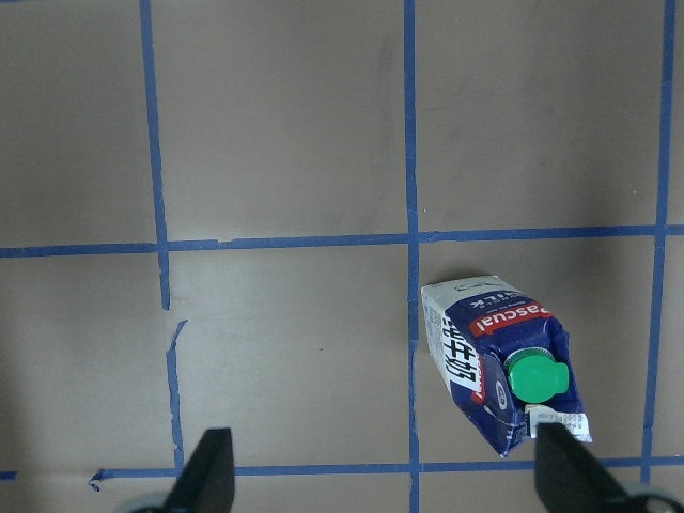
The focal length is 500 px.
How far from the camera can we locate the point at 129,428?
0.52m

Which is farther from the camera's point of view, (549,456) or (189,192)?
(189,192)

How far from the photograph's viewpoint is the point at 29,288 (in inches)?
19.51

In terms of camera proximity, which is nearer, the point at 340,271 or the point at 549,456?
the point at 549,456

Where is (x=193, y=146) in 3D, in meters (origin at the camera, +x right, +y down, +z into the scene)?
(-0.143, -0.104, 0.473)

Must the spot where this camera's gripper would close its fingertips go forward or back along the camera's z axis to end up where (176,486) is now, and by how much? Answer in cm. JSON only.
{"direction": "back", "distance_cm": 4.8}

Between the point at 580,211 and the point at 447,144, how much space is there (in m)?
0.14

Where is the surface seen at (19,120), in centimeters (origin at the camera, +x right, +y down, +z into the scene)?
(-30.9, -13.0, 47.1)

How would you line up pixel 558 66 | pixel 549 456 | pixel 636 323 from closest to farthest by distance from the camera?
pixel 549 456, pixel 558 66, pixel 636 323

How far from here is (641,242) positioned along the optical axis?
0.48 m

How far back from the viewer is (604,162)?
0.47 m

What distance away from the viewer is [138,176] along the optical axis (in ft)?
1.57

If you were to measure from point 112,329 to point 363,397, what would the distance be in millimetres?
263

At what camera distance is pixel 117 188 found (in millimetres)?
479

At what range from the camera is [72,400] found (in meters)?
0.51

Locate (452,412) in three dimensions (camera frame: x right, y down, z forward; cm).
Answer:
(11.1, 15.9, 50.9)

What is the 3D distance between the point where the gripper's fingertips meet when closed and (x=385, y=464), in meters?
0.39

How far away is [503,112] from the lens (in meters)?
0.46

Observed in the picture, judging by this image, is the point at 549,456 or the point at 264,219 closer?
the point at 549,456

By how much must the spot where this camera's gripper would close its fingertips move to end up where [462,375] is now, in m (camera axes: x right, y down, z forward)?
(0.076, 0.031, 0.210)

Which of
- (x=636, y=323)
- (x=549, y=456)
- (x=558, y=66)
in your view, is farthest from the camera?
(x=636, y=323)

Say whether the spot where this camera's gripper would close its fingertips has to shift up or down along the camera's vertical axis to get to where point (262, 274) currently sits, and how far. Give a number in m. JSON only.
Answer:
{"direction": "up", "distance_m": 0.040}

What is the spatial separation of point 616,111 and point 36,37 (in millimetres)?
544

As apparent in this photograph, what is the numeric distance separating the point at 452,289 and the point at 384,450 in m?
0.20

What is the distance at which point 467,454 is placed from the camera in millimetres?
515

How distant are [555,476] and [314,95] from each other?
40.1 cm

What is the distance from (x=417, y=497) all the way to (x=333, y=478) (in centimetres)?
9.0
